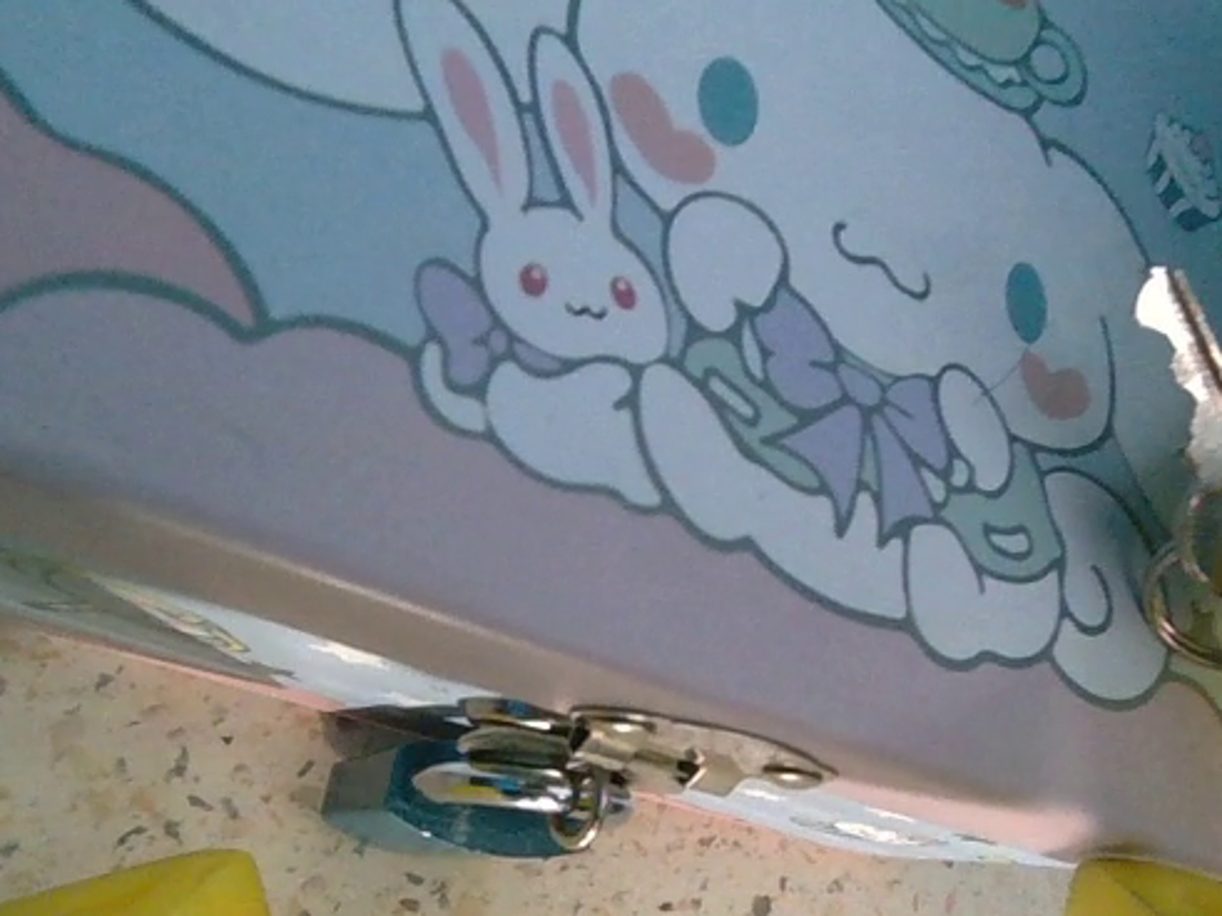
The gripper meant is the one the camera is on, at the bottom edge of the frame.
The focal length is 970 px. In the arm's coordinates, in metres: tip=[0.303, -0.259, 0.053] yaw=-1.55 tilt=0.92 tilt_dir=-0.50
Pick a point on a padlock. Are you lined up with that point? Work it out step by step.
Padlock: pixel (461, 800)
Spot straight below the gripper: (489, 889)
Offset right in the image ≈ -0.016 m
Offset up in the image ≈ 0.010 m
Image right, in the arm's axes = (cos(yaw), sin(yaw)) = (cos(-1.55), sin(-1.55)) = (0.021, -1.000)
Image up, in the arm's axes = (-sin(yaw), cos(yaw)) = (1.000, 0.021)
Move = offset right × image right + offset up × image up = -0.016 × (0.021, -1.000) + 0.010 × (1.000, 0.021) = (0.010, 0.016) m
Target = tip + move = (0.303, -0.259) + (0.010, 0.016) = (0.313, -0.243) m
Distance to move = √(0.010² + 0.016²) = 0.019 m
Lined up (within 0.02 m)? 0.019 < 0.02, so yes
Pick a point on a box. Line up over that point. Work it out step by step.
Box: pixel (227, 454)
Spot straight below the gripper: (489, 889)
Offset right in the image ≈ -0.047 m
Offset up in the image ≈ 0.025 m
Image right, in the arm's axes = (cos(yaw), sin(yaw)) = (cos(-1.55), sin(-1.55)) = (0.021, -1.000)
Image up, in the arm's axes = (-sin(yaw), cos(yaw)) = (1.000, 0.021)
Move = offset right × image right + offset up × image up = -0.047 × (0.021, -1.000) + 0.025 × (1.000, 0.021) = (0.024, 0.048) m
Target = tip + move = (0.303, -0.259) + (0.024, 0.048) = (0.327, -0.211) m
Distance to move = √(0.024² + 0.048²) = 0.054 m
Lined up already (within 0.02 m)? 0.054 ≥ 0.02, so no
